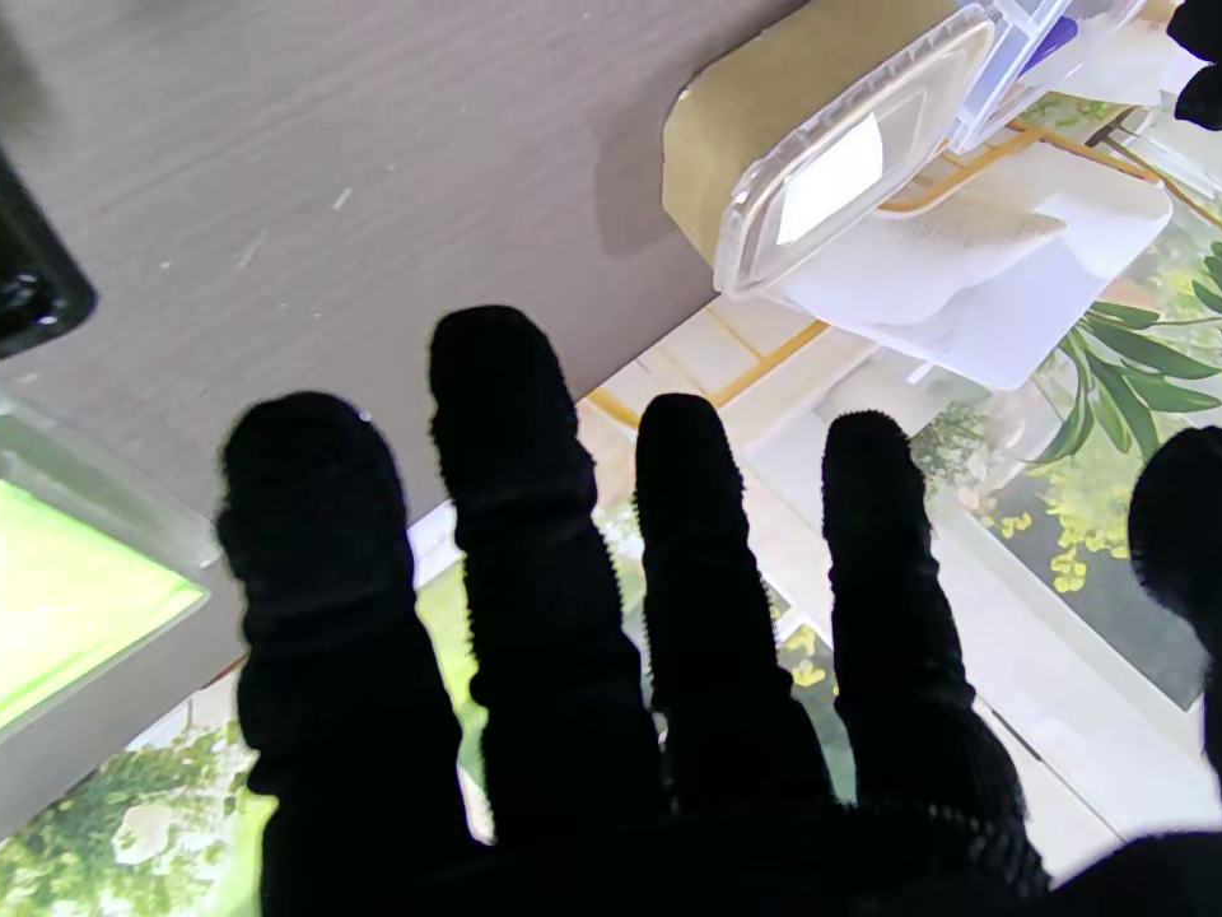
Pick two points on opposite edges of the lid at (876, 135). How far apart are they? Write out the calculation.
Actual size ≈ 17.4 cm
Opposite edges: (714, 261), (987, 50)
Size in the image = sqrt((987 - 714)^2 + (261 - 50)^2) = 345 px
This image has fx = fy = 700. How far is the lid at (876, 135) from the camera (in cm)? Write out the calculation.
Distance = focal length * actual size / size in the image = 700 * 17.4 / 345 = 35.3 cm
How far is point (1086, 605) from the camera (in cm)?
44.3
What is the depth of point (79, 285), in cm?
12.4
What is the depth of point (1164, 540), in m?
0.077
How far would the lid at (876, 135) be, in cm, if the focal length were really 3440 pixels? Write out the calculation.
Distance = focal length * actual size / size in the image = 3440 * 17.4 / 345 = 173.5 cm
